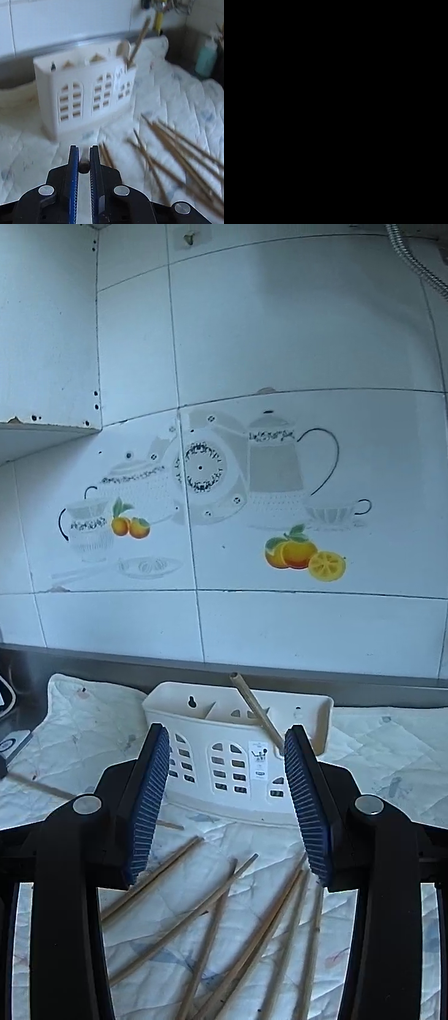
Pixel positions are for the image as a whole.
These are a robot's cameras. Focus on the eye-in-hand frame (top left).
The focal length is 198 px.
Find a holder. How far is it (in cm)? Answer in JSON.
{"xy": [83, 96], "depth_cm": 31.9}
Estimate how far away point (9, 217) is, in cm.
6.4
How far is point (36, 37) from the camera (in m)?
0.402
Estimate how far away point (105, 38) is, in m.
0.494
